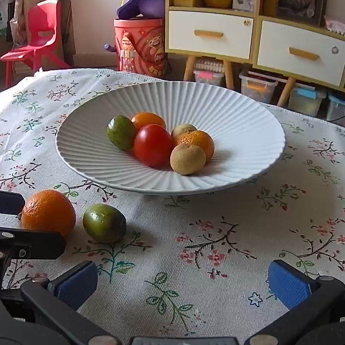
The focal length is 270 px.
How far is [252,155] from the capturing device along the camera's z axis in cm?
22.3

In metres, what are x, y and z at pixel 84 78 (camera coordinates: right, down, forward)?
(-0.149, -0.162, 0.431)

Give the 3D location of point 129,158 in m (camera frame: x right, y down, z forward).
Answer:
(-0.039, -0.013, 0.250)

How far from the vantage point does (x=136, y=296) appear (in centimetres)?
15.2

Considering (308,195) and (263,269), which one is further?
(308,195)

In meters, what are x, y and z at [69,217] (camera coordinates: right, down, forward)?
(-0.073, 0.030, 0.181)

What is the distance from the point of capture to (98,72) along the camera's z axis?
0.44 meters

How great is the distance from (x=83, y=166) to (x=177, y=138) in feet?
0.29

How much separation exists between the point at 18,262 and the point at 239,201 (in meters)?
0.18

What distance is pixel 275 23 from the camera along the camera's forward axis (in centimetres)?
89.2

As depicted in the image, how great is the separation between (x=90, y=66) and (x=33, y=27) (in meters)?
0.47

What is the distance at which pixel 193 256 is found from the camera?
0.588 feet

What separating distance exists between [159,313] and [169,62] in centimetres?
134.4

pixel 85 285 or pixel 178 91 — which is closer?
pixel 85 285

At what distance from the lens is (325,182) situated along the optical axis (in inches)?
9.85

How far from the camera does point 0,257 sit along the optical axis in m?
0.10

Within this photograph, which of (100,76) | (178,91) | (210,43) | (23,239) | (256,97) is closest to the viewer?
(23,239)

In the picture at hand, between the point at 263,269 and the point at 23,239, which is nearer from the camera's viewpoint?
the point at 23,239

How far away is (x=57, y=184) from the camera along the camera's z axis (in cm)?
23.7

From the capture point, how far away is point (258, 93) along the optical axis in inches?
44.72

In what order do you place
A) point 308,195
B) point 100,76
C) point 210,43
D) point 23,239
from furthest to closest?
point 210,43
point 100,76
point 308,195
point 23,239

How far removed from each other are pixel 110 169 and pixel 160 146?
4.7 cm

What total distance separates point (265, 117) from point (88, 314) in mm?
236
